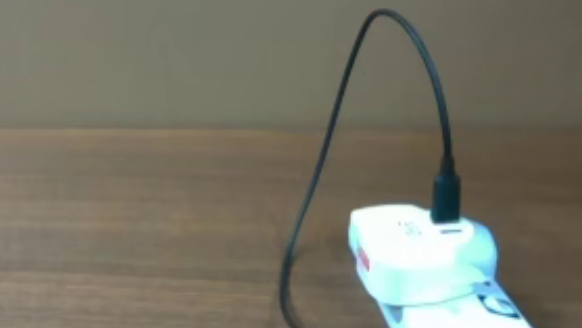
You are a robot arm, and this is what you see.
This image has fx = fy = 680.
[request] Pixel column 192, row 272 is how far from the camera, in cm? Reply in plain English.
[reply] In this image, the depth of pixel column 192, row 272 is roughly 42.7 cm.
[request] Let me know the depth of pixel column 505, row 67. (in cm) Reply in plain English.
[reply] From the viewpoint of this photo, pixel column 505, row 67 is 62.3 cm away.
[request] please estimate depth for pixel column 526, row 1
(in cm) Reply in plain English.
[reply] From the viewpoint of this photo, pixel column 526, row 1 is 59.7 cm away.
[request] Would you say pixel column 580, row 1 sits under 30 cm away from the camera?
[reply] No
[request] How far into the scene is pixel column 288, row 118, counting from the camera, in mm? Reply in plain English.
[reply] In this image, the depth of pixel column 288, row 118 is roughly 638 mm.
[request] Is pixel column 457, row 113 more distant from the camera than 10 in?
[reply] Yes
